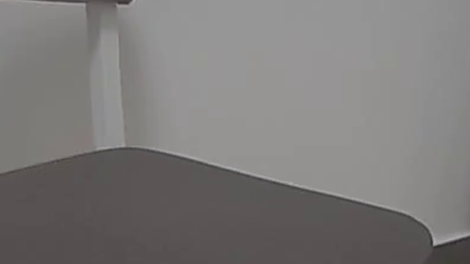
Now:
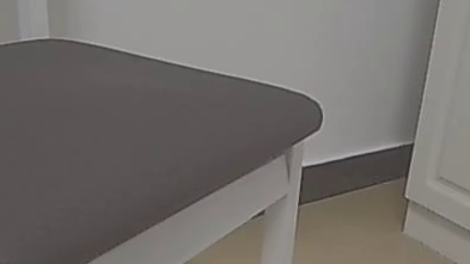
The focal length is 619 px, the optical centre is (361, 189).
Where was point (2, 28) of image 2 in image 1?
[76, 136]
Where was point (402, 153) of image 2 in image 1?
out of view
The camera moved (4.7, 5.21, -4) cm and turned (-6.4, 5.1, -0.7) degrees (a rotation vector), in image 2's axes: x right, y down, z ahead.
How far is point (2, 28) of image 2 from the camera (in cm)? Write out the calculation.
In image 1: (76, 136)
Lens distortion: too large to triangulate
Estimated depth ≈ 78.8 cm
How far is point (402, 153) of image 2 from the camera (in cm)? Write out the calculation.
In image 1: out of view, so can't triangulate
Estimated depth ≈ 154.1 cm
